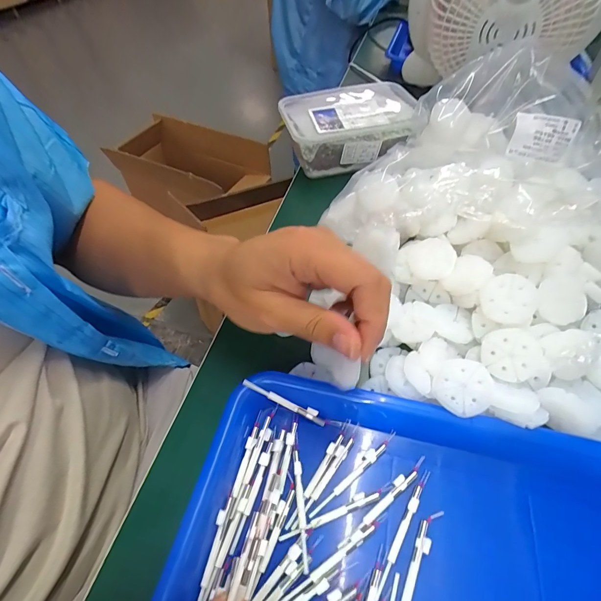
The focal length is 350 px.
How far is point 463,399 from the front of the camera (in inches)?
9.40

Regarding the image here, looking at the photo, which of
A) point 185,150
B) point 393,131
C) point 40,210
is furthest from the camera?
point 185,150

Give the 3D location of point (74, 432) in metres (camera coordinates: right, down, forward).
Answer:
(-0.179, 0.105, 0.280)

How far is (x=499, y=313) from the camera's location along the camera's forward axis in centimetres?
26.8

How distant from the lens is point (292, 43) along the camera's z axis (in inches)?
46.40

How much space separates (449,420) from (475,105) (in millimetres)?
348

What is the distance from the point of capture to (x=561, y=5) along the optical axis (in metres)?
0.426

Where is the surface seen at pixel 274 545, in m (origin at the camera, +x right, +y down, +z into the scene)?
(-0.016, 0.151, 0.218)

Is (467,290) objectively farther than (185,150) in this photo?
No

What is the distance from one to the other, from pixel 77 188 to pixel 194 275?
0.172 m

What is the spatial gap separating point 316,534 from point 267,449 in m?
0.060

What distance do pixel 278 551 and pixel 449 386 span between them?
0.498 feet

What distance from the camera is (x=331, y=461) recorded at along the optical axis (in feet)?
0.805

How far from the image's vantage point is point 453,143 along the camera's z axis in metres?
0.346

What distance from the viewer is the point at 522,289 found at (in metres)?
0.261

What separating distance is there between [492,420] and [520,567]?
3.35 inches

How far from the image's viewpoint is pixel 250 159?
1.175 m

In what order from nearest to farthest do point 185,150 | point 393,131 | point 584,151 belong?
point 584,151 < point 393,131 < point 185,150

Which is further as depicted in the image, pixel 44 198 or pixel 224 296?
pixel 44 198

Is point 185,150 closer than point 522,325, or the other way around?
point 522,325

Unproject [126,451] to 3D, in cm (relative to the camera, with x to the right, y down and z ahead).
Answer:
(-16.6, 14.4, 33.6)

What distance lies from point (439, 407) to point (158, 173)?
1.078 m

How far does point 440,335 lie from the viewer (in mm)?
284
